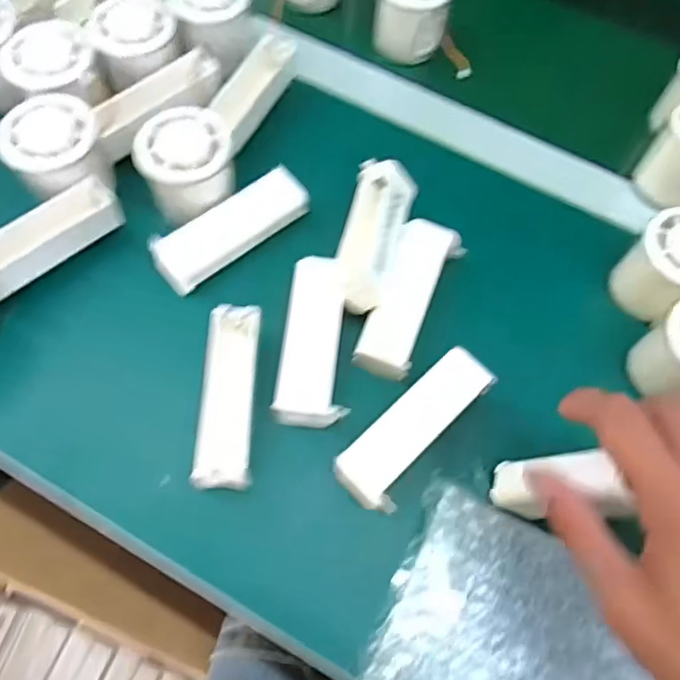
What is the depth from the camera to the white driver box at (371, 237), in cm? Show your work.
Opposite edges: (394, 159), (352, 312)
Real span across the line of sight ≈ 10.2 cm
Apparent span = sqrt((394 - 352)^2 + (312 - 159)^2) = 159 px
Focal length ≈ 600 px
Depth = focal length * real span / apparent span = 600 * 10.2 / 159 = 38.5 cm
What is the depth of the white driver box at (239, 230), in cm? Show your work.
Opposite edges: (159, 272), (296, 179)
Real span across the line of sight ≈ 10.9 cm
Apparent span = sqrt((296 - 159)^2 + (272 - 179)^2) = 166 px
Depth = focal length * real span / apparent span = 600 * 10.9 / 166 = 39.4 cm
